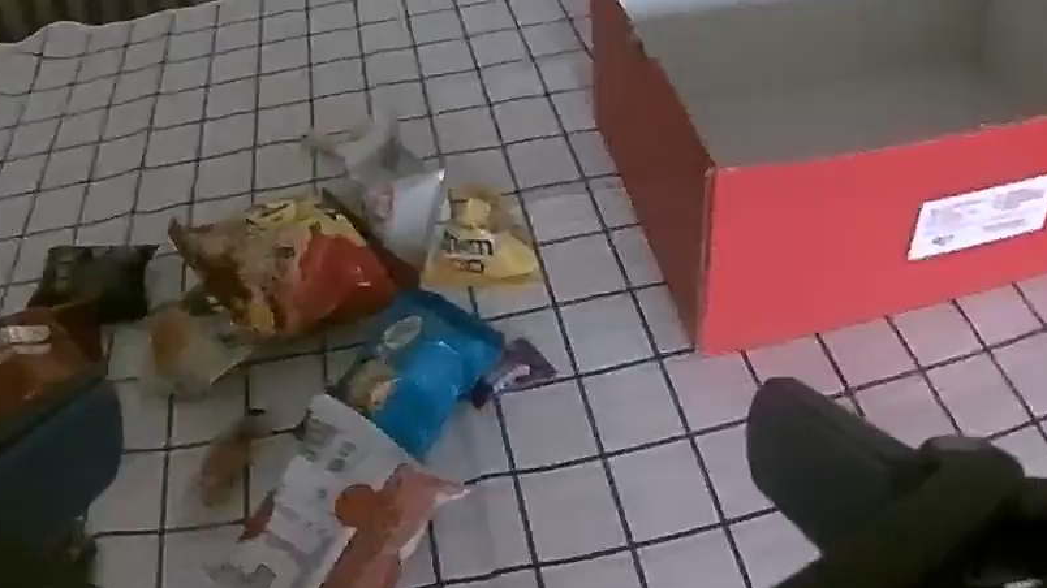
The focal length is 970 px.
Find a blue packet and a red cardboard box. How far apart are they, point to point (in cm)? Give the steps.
Blue packet: at (427, 354), depth ≈ 39.7 cm
Red cardboard box: at (781, 55), depth ≈ 56.9 cm
Offset in the image plane ≈ 25.9 cm
Depth offset = 56.9 - 39.7 = 17.2 cm
Distance = sqrt(offset in the image plane^2 + depth offset^2) = sqrt(25.9^2 + 17.2^2) = 31.1 cm
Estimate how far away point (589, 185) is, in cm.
53.8
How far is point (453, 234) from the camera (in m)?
0.473
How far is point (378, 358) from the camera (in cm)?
40.4
